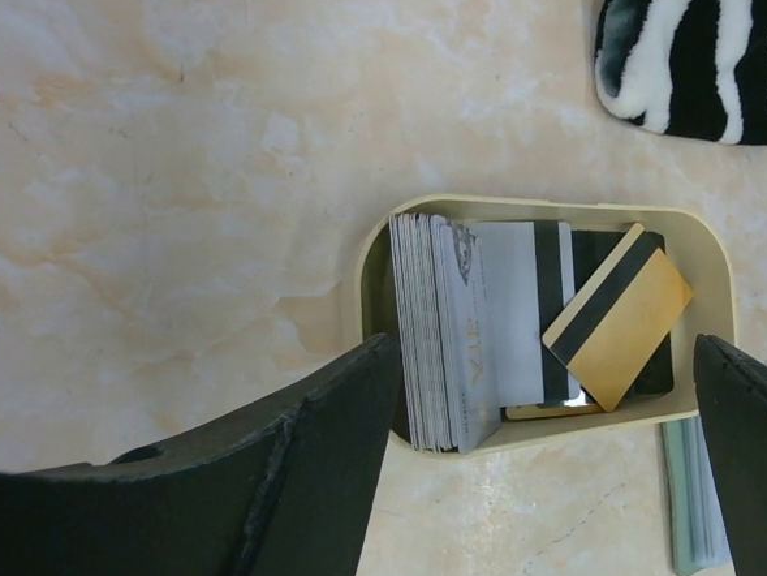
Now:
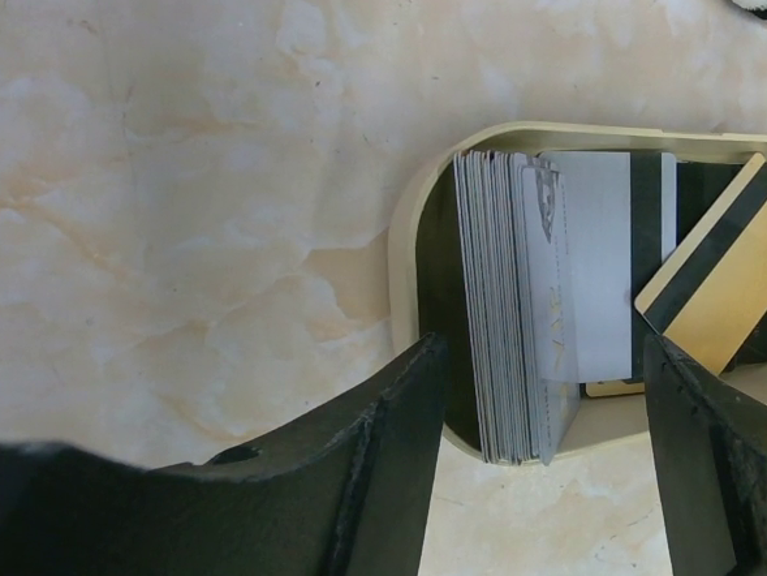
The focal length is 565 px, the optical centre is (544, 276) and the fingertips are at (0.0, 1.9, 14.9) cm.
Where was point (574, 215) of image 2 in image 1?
[491, 271]
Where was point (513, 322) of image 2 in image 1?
[435, 338]
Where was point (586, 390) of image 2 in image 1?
[506, 413]
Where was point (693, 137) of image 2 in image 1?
[577, 206]
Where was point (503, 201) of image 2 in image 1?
[426, 250]
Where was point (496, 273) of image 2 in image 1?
[421, 304]
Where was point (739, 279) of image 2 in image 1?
[629, 322]
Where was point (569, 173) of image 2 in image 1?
[485, 238]
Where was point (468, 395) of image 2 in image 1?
[402, 399]
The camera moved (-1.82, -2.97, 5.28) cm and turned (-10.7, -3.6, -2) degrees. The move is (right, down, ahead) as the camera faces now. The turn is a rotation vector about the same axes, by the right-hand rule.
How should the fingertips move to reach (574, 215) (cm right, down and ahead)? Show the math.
Match in image 1: (491, 271)
Lens distortion: small
Corrected for the turn = (491, 271) rotated by (10.7, 3.6, 2) degrees = (528, 163)
Disparity in y = 163 - 215 = -52 px
Pixels from centre = 163 - 276 = -113 px
Depth = (focal length * move down - pixels from centre * move ahead) / disparity = (565 * (-2.97) - (-113) * 5.28) / (-52) = (-1678.05 - (-596.64)) / (-52) = -1081.41 / (-52) = 20.8 cm
Right of the camera = (x - centre x) * depth / focal length = (574 - 544) * 20.8 / 565 = 1.1 cm
Down from the camera = (y - centre y) * depth / focal length = (215 - 276) * 20.8 / 565 = -2.2 cm
From the fingertips = (right, down, depth) - fingertips = (1.1, -2.2, 20.8) - (0.0, 1.9, 14.9) = (1.1, -4.1, 5.9) cm
Between the fingers? no
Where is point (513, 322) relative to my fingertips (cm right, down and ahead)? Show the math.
Match in image 1: (435, 338)
Lens distortion: small
Corrected for the turn = (435, 338) rotated by (10.7, 3.6, 2) degrees = (472, 229)
Disparity in y = 229 - 322 = -93 px
Pixels from centre = 229 - 276 = -47 px
Depth = (focal length * move down - pixels from centre * move ahead) / disparity = (565 * (-2.97) - (-47) * 5.28) / (-93) = (-1678.05 - (-248.16)) / (-93) = -1429.89 / (-93) = 15.4 cm
Right of the camera = (x - centre x) * depth / focal length = (513 - 544) * 15.4 / 565 = -0.8 cm
Down from the camera = (y - centre y) * depth / focal length = (322 - 276) * 15.4 / 565 = 1.3 cm
From the fingertips = (right, down, depth) - fingertips = (-0.8, 1.3, 15.4) - (0.0, 1.9, 14.9) = (-0.8, -0.6, 0.5) cm
Between the fingers? maybe
